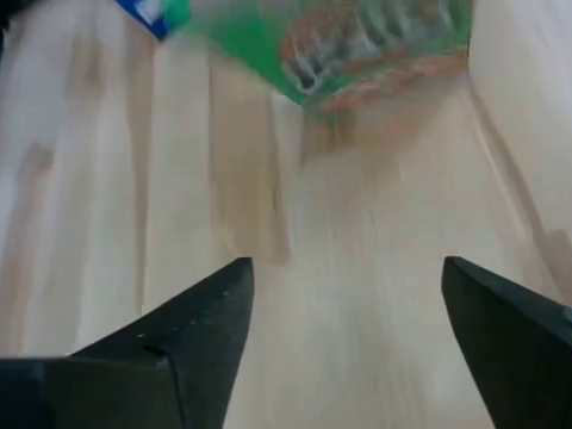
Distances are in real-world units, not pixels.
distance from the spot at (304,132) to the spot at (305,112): 1.3 centimetres
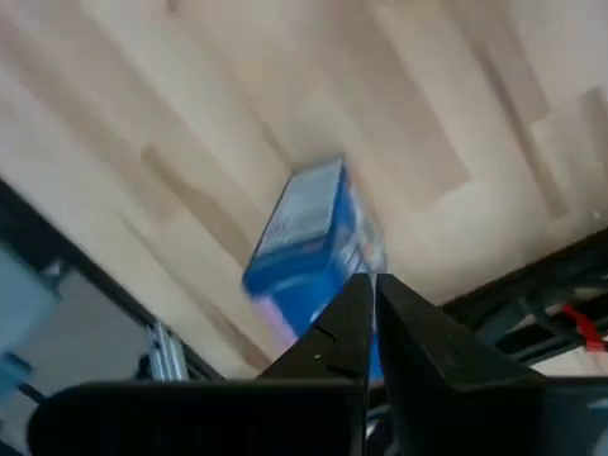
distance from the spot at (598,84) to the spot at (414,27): 11.2 centimetres
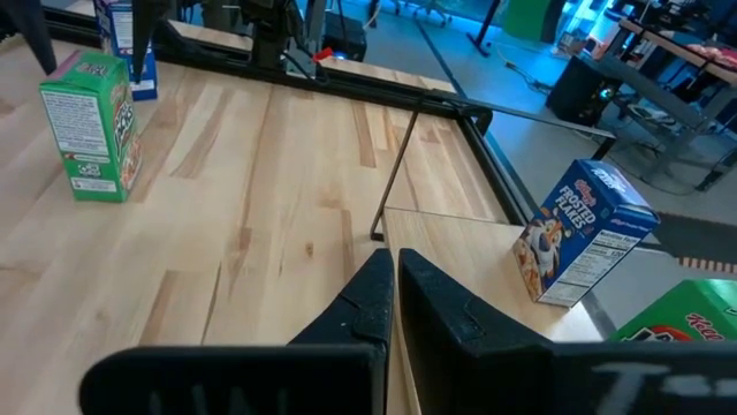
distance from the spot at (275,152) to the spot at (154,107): 18.0 centimetres
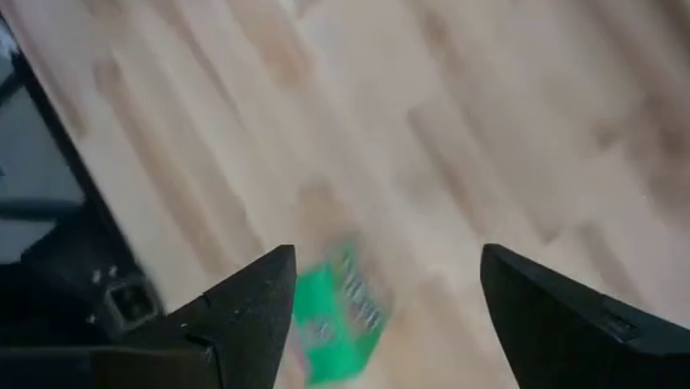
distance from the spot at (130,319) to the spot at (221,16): 30.9 centimetres
